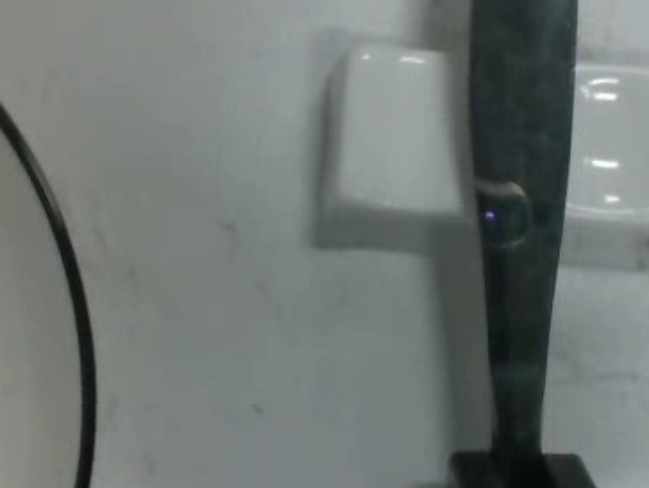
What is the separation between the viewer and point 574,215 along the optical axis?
0.205 m

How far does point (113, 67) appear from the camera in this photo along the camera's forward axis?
21.7cm

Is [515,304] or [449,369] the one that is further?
[449,369]

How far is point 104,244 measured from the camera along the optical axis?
21.4 centimetres

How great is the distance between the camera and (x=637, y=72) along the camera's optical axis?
0.680 ft

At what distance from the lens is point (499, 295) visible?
18.4 centimetres

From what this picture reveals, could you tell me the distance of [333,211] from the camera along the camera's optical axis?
8.33 inches

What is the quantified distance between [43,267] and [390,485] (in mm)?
80

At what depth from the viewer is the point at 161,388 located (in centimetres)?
21.3

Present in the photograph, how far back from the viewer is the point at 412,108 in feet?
0.676

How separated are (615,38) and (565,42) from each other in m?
0.038

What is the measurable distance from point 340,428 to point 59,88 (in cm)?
8.7

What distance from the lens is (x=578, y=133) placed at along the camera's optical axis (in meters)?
0.204

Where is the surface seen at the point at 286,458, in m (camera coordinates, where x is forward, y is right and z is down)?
(0.213, -0.007, 0.043)

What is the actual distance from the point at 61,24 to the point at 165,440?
0.277 feet

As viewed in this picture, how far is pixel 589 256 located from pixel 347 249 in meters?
0.049

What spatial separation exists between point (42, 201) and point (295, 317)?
0.054 meters

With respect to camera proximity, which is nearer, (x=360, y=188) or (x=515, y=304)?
(x=515, y=304)

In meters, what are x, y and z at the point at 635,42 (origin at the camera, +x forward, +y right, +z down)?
(0.221, 0.063, -0.041)

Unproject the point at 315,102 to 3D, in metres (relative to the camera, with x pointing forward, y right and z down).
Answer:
(0.218, -0.002, -0.028)

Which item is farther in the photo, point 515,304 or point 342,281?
point 342,281
